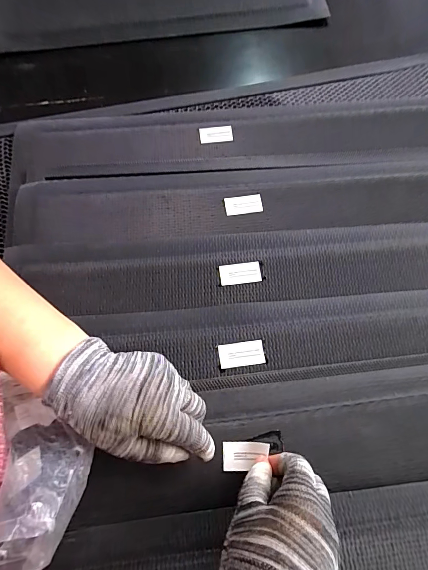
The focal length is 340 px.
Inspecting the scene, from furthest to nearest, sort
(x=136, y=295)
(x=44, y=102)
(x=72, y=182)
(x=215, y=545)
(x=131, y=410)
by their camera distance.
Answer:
1. (x=44, y=102)
2. (x=72, y=182)
3. (x=136, y=295)
4. (x=215, y=545)
5. (x=131, y=410)

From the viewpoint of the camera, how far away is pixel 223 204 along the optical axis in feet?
1.50

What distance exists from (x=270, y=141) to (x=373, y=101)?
173 millimetres

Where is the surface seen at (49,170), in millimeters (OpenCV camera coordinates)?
(-229, -161, 485)

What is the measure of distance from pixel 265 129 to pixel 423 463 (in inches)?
18.39

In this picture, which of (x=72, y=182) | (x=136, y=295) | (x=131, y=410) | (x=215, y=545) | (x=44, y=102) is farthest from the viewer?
(x=44, y=102)

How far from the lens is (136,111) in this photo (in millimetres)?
519

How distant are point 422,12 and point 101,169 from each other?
1.860 feet

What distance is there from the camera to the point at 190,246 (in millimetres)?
433

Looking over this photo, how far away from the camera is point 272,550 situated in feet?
0.74

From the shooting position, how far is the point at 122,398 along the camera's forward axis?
277 millimetres

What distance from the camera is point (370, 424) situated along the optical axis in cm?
33.4

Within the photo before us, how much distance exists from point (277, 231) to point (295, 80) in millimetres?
267

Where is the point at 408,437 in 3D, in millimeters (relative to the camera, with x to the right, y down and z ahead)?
(196, 153, 327)

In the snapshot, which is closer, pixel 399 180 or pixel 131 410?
pixel 131 410

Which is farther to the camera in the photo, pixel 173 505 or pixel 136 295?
pixel 136 295

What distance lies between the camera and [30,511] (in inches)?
9.74

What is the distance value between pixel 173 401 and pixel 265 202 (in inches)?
11.37

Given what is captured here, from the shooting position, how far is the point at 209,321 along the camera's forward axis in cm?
39.6

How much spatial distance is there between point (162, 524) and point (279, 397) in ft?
0.52

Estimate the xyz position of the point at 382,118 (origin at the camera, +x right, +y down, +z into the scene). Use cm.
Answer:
(25.6, -25.4, 47.9)

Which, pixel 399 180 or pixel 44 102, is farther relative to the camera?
pixel 44 102

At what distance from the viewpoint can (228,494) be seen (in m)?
0.32
